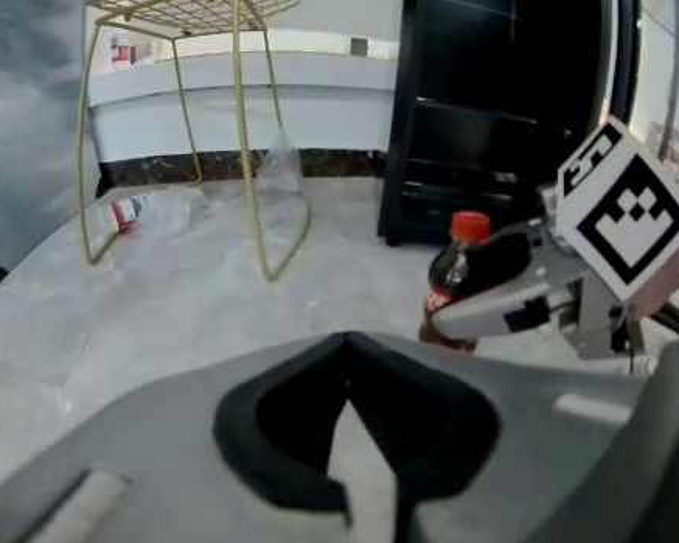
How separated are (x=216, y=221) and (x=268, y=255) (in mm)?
178

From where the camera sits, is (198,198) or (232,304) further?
(198,198)

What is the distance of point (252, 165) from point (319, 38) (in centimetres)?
51.5

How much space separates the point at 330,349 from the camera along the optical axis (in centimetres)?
9.8

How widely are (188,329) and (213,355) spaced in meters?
0.055

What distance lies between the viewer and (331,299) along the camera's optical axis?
33.1cm

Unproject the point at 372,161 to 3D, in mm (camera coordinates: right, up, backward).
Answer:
(108, 354, -695)

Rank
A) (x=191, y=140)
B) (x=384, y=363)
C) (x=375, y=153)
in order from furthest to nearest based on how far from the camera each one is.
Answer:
(x=375, y=153) → (x=191, y=140) → (x=384, y=363)

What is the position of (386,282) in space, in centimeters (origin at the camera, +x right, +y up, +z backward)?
(7.2, -1.8, -36.4)

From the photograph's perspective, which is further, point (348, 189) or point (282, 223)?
point (348, 189)

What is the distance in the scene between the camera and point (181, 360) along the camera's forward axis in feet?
0.777

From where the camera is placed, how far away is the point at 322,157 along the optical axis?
0.662 m

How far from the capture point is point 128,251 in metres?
0.360

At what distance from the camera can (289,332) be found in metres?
0.286

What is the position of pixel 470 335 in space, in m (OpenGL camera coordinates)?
(0.095, -0.050, -0.164)

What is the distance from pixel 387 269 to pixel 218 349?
0.271m

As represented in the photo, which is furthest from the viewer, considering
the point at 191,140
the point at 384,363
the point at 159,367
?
the point at 191,140

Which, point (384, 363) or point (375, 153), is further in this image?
point (375, 153)

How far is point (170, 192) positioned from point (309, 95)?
0.456 m

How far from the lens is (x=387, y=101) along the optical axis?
57.9 cm

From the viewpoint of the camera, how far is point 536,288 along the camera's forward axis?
0.401 ft

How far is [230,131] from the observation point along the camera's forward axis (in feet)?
1.848

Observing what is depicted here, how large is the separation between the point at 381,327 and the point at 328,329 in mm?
66
